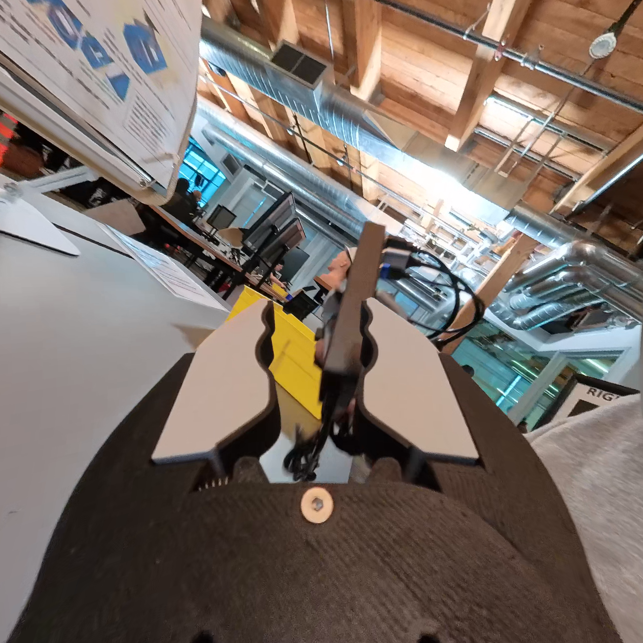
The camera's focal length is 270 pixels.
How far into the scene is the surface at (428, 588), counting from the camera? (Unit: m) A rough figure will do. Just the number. 0.04
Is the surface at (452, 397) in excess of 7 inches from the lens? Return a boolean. False
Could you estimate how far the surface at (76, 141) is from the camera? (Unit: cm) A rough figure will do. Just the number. 30
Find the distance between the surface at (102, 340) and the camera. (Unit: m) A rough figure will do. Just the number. 0.26
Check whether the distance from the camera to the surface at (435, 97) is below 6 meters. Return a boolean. True
